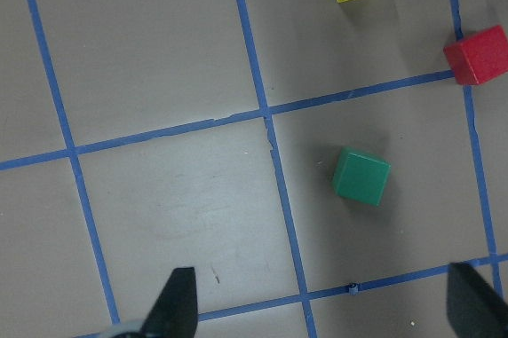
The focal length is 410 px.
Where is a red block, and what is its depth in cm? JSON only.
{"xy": [482, 56], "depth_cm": 44.0}
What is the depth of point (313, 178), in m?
0.504
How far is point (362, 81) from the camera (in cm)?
49.2
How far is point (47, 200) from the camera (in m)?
0.506
